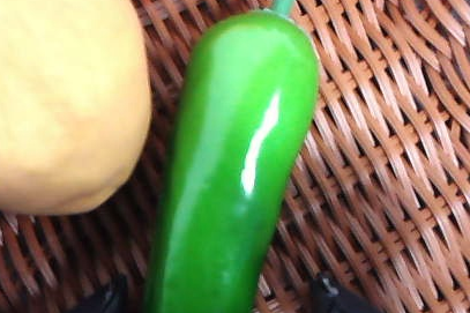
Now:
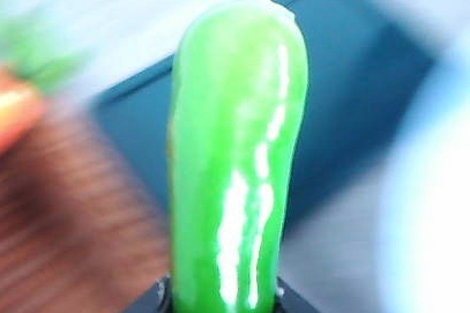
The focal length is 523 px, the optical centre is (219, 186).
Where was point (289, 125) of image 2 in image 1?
moved
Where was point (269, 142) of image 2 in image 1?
moved
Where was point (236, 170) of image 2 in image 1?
moved
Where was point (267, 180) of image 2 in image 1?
moved
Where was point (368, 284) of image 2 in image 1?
out of view
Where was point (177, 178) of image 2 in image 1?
moved
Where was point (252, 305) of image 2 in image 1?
moved
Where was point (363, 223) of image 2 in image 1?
out of view
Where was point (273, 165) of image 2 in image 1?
moved
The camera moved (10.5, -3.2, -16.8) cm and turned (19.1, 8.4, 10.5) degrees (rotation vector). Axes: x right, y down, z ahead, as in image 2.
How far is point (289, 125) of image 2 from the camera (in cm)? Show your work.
In image 1: it moved, so can't triangulate
Estimated depth ≈ 10.0 cm
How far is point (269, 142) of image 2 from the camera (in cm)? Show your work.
In image 1: it moved, so can't triangulate
Estimated depth ≈ 9.8 cm
